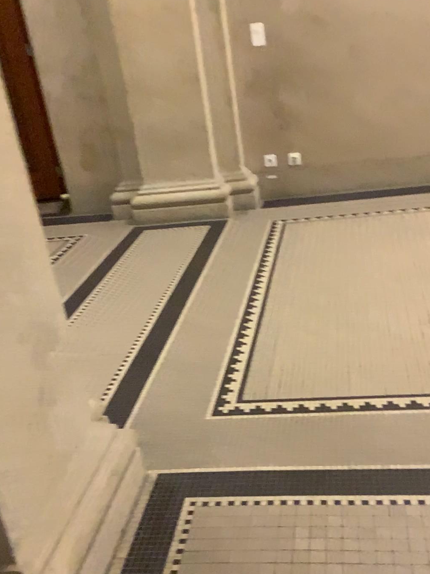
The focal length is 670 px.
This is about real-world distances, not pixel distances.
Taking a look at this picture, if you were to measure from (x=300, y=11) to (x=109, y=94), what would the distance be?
1.46 metres

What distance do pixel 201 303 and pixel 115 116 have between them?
2167 millimetres

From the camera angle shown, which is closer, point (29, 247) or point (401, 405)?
point (29, 247)

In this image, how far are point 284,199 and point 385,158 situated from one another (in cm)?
82

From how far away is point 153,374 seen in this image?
2774 millimetres

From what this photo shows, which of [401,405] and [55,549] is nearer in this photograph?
[55,549]

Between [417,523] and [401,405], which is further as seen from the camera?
[401,405]

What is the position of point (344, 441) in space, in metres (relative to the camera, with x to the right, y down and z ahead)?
(0.43, 0.51, 2.18)

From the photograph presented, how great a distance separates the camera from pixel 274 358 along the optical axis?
276cm

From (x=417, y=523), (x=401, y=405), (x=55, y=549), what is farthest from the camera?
(x=401, y=405)

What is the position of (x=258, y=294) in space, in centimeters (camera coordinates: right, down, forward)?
(22, 4, 340)

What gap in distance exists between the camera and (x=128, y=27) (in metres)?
4.49

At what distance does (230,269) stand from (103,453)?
194 centimetres

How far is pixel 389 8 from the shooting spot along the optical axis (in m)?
4.55

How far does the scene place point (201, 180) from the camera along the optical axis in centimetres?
498

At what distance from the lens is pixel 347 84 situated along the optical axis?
4784 millimetres

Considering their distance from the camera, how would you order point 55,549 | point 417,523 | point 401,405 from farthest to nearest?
point 401,405
point 417,523
point 55,549

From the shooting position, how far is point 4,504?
1.53 metres

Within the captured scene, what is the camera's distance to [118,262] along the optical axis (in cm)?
417

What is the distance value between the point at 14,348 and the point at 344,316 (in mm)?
1755

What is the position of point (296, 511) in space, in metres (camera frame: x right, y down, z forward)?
(0.23, 0.64, 1.90)

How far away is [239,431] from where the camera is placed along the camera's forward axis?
231cm

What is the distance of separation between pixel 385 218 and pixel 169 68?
5.84 feet
